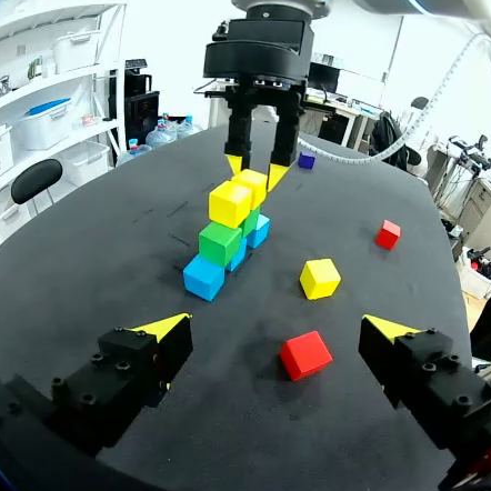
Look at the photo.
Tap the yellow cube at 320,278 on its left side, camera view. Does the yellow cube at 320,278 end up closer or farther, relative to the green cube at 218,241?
farther
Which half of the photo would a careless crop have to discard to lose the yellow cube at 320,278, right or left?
right
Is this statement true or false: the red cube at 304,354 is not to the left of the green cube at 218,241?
true
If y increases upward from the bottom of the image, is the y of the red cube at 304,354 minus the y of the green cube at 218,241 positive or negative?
negative
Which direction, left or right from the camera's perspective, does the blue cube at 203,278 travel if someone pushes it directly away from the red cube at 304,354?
left
